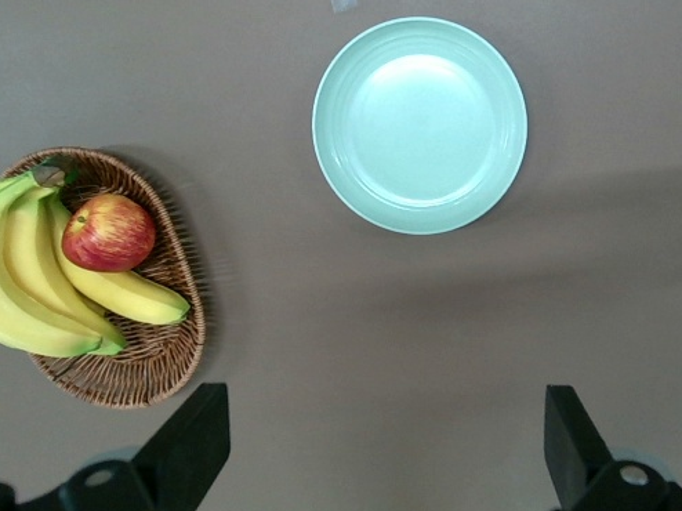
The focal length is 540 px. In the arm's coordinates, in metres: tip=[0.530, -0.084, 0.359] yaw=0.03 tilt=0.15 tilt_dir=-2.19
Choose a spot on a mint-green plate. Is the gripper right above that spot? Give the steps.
Mint-green plate: at (420, 122)
Going straight down, the gripper lands at: (446, 180)
Gap right in the picture ≈ -0.024 m
Gap up in the picture ≈ 0.056 m
Picture right, in the arm's axes = (cos(yaw), sin(yaw)) = (cos(0.03), sin(0.03)) = (1.000, 0.030)
Picture up, in the arm's axes = (-sin(yaw), cos(yaw)) = (-0.030, 1.000)
Move = gap right × picture right + gap up × picture up = -0.024 × (1.000, 0.030) + 0.056 × (-0.030, 1.000) = (-0.026, 0.055) m
Goal = tip + move = (0.530, -0.084) + (-0.026, 0.055) = (0.504, -0.029) m
Distance to move = √((-0.026)² + 0.055²) = 0.061 m
Lined up (within 0.02 m)? 0.061 ≥ 0.02, so no
